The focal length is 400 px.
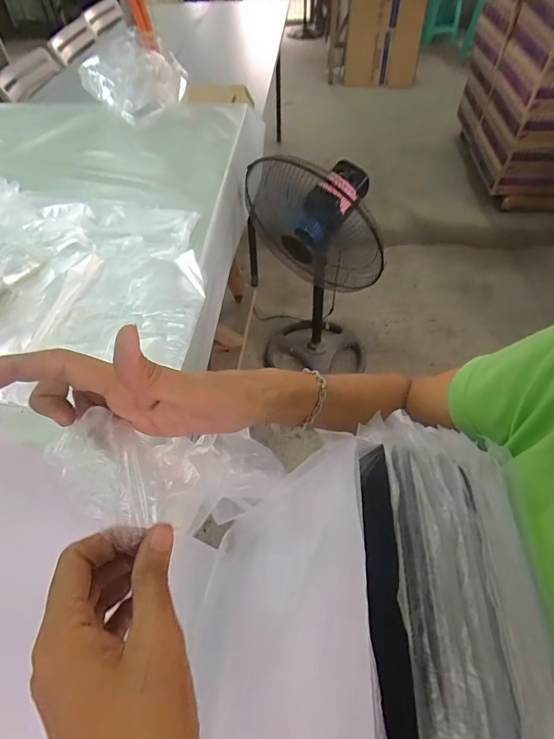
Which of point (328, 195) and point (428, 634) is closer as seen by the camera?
point (428, 634)

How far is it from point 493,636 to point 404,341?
141.7 cm

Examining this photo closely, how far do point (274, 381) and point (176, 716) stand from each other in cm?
17.9

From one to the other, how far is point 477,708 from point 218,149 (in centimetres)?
103.7

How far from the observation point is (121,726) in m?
0.157

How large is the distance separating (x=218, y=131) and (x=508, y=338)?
4.135 feet

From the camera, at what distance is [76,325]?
59.2 cm

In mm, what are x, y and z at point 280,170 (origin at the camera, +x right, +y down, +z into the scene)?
(7, -407, 823)

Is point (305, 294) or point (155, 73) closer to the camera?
point (155, 73)

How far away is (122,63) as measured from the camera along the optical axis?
97.0 centimetres

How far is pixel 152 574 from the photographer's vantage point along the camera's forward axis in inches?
8.22

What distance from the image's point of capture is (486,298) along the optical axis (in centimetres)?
165.7

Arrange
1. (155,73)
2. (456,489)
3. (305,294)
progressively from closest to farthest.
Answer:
(456,489) < (155,73) < (305,294)

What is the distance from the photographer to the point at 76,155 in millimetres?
890

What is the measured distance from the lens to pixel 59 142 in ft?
2.997

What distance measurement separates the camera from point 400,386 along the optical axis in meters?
0.389

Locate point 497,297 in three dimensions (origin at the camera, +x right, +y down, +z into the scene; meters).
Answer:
(0.906, -0.298, 1.657)

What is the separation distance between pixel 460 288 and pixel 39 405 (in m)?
1.756

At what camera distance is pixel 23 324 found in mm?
576

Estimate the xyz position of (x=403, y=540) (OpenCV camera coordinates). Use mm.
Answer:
(79, 107, 253)

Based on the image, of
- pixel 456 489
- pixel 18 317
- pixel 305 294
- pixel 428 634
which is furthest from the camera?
pixel 305 294

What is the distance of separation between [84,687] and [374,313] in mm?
1554

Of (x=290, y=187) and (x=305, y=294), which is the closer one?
(x=290, y=187)
